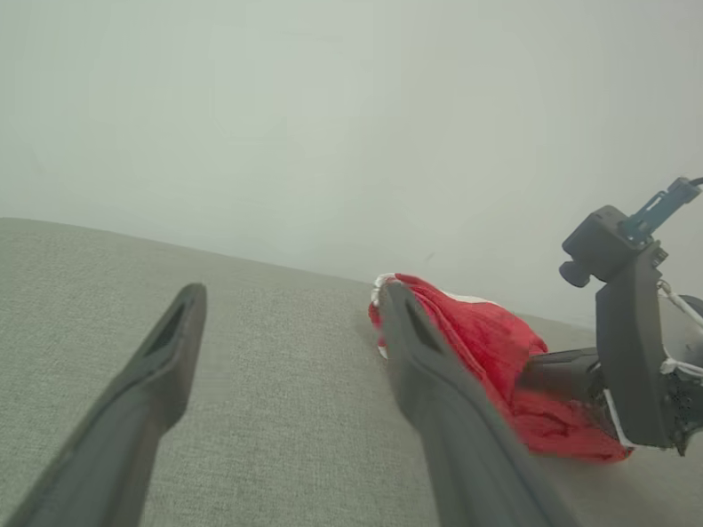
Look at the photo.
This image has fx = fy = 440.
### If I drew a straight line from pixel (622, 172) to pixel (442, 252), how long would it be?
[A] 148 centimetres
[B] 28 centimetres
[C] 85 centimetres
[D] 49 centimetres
B

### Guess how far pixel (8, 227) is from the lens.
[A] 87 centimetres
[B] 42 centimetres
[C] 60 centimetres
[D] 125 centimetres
B

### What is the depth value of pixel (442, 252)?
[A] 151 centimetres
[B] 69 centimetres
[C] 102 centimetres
B

